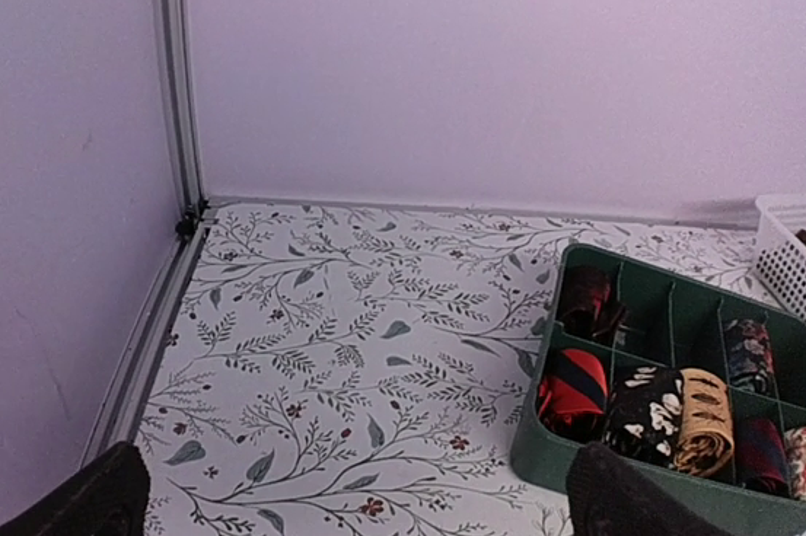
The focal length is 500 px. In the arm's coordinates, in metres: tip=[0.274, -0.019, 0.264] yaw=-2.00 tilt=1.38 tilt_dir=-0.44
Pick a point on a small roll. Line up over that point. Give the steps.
Small roll: at (706, 436)
Going straight down, the gripper lands: below the picture
Offset right in the picture ≈ 0.277 m
Offset up in the picture ≈ 0.096 m
Picture right, in the arm's axes = (cos(yaw), sin(yaw)) = (cos(-2.00), sin(-2.00)) = (-0.416, -0.909)
Picture up, in the arm's axes = (-sin(yaw), cos(yaw)) = (0.909, -0.416)
Move = offset right * picture right + offset up * picture up = 0.277 * (-0.416, -0.909) + 0.096 * (0.909, -0.416) = (-0.028, -0.292) m
Goal = tip + move = (0.274, -0.019) + (-0.028, -0.292) = (0.246, -0.311) m
Length of the move = sqrt((-0.028)^2 + (-0.292)^2) = 0.293 m
Already lined up (within 0.02 m)? 0.293 >= 0.02, so no
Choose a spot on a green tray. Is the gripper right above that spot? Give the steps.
Green tray: at (663, 331)
Going straight down, the gripper lands: below the picture
Offset right in the picture ≈ 0.302 m
Offset up in the picture ≈ 0.222 m
Picture right, in the arm's axes = (cos(yaw), sin(yaw)) = (cos(-2.00), sin(-2.00)) = (-0.416, -0.909)
Picture up, in the arm's axes = (-sin(yaw), cos(yaw)) = (0.909, -0.416)
Move = offset right * picture right + offset up * picture up = 0.302 * (-0.416, -0.909) + 0.222 * (0.909, -0.416) = (0.076, -0.367) m
Goal = tip + move = (0.274, -0.019) + (0.076, -0.367) = (0.350, -0.386) m
Length of the move = sqrt(0.076^2 + (-0.367)^2) = 0.375 m
Lined up (within 0.02 m)? 0.375 >= 0.02, so no
